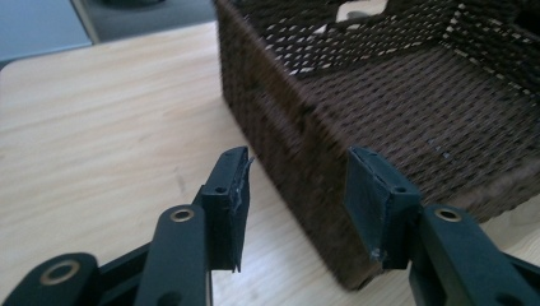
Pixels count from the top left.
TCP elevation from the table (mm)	138
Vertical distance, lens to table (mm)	231
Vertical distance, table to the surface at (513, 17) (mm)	80
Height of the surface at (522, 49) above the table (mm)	54
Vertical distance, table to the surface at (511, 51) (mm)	46
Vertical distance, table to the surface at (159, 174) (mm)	0
